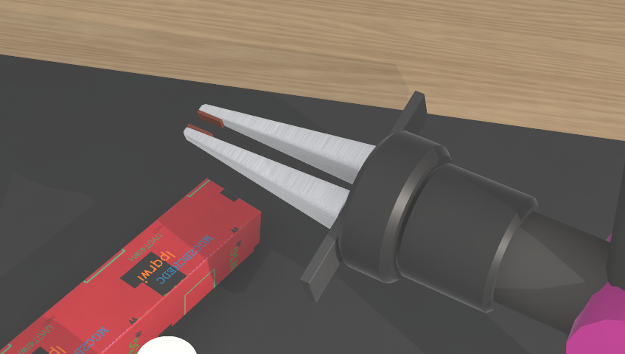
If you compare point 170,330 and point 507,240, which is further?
point 170,330

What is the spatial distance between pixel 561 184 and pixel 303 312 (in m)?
0.23

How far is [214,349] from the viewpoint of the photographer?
0.76 meters

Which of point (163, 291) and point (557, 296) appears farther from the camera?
point (163, 291)

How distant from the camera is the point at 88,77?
928 mm

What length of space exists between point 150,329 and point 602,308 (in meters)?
0.32

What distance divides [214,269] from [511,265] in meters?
0.27

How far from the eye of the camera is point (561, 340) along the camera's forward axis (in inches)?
30.72

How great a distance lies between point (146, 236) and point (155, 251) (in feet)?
0.05

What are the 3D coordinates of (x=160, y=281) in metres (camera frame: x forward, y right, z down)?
(0.744, -0.097, 0.066)

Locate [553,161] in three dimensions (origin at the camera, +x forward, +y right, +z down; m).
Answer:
(0.899, 0.185, -0.012)

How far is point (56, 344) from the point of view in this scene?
70.5 centimetres

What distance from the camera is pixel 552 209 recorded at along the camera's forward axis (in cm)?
86.4

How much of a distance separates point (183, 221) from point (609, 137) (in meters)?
1.40

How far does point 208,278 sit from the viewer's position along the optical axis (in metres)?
0.78

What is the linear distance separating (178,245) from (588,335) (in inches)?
12.60

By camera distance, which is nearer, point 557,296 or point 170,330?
point 557,296

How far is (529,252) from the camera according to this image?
552 millimetres

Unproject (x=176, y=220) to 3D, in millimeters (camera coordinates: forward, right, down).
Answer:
(780, -91, 29)

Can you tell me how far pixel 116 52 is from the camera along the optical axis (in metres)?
2.11

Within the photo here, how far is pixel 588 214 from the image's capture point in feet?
2.83
